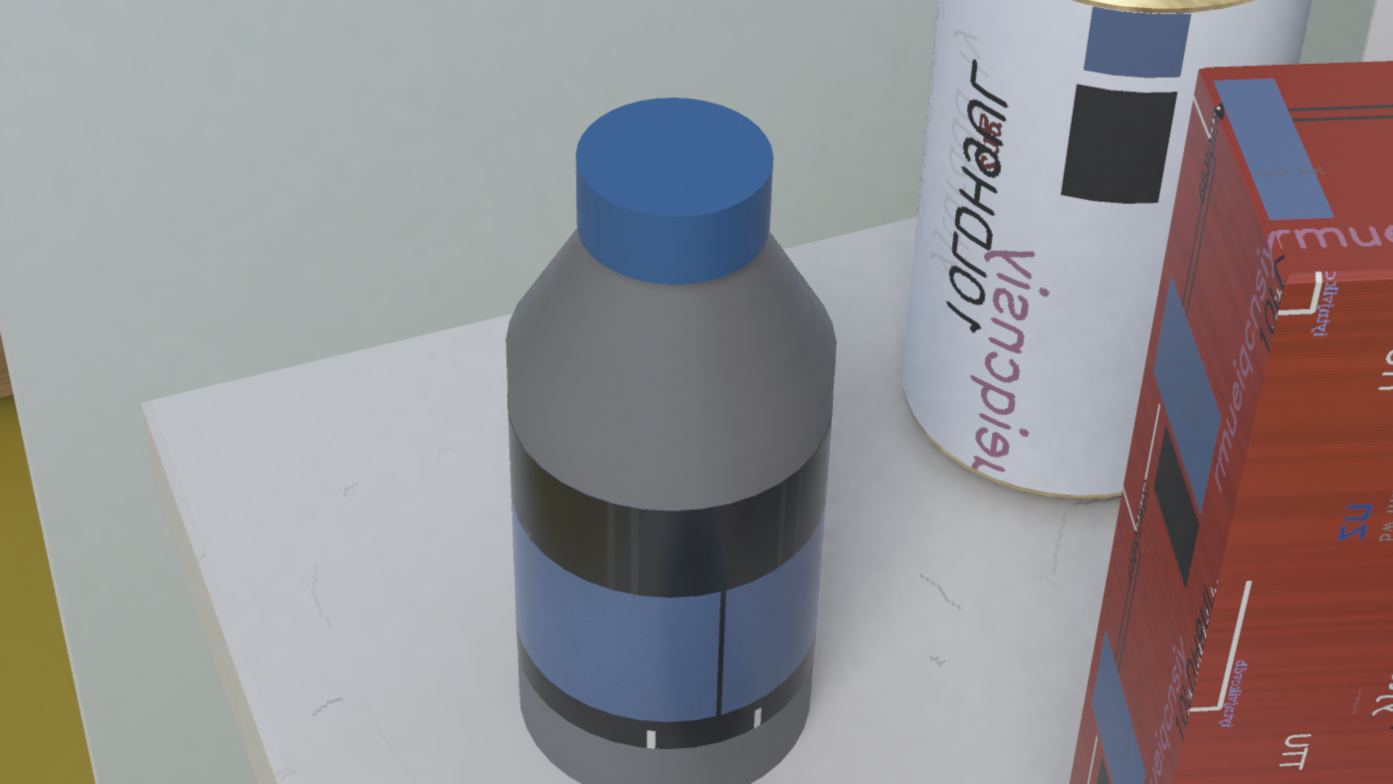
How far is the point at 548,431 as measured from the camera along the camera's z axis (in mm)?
406

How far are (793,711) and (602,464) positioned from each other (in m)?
0.078

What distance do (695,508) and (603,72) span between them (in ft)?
1.426

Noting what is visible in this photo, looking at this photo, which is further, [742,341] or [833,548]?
[833,548]

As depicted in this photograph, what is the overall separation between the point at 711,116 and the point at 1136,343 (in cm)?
11.8

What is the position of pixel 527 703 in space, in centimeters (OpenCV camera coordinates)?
(-3.0, 5.5, 46.1)

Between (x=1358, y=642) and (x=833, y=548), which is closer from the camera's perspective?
(x=1358, y=642)

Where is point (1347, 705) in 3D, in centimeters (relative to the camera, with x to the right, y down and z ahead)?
(8.1, 3.9, 32.4)

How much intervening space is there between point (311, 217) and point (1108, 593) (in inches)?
19.49

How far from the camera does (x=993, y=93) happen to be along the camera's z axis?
0.457m

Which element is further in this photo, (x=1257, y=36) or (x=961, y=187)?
(x=961, y=187)

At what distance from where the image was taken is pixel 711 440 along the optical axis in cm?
39.8

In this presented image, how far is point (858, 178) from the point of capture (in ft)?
2.937

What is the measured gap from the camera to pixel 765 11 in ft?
2.731

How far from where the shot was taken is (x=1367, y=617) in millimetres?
313

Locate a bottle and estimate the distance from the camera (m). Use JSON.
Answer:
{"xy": [669, 461], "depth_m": 0.399}

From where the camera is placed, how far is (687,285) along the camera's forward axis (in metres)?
0.393

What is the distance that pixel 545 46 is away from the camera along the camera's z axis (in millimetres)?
808
